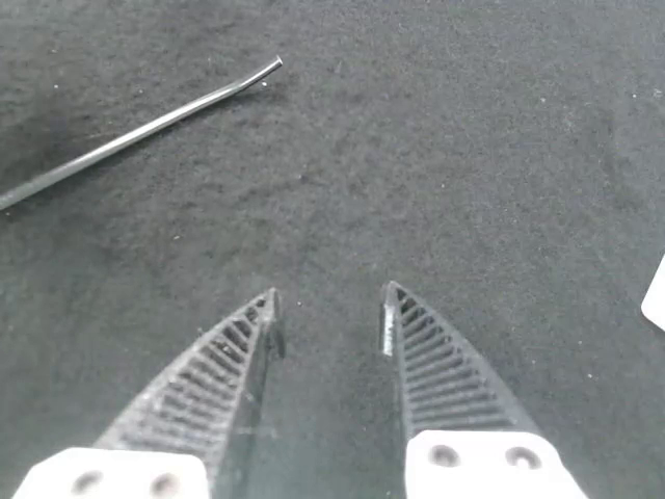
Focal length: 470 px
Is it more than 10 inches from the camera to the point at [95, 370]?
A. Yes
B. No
B
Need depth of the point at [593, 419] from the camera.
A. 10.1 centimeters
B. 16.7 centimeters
B
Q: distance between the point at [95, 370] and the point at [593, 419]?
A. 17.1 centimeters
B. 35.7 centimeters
A
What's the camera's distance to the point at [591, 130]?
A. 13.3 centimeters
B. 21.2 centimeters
B
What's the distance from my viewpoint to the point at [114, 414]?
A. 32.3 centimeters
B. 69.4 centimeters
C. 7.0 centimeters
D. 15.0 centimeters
D
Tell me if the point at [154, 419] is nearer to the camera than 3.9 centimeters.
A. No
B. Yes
A
